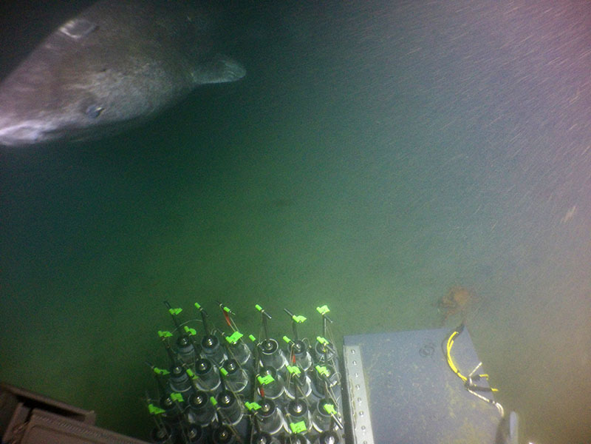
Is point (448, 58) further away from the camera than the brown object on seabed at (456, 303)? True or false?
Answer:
False
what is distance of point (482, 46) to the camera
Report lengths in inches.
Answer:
37.0
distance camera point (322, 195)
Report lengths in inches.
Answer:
53.7
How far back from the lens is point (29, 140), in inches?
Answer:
41.6
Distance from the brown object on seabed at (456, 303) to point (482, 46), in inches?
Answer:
48.8
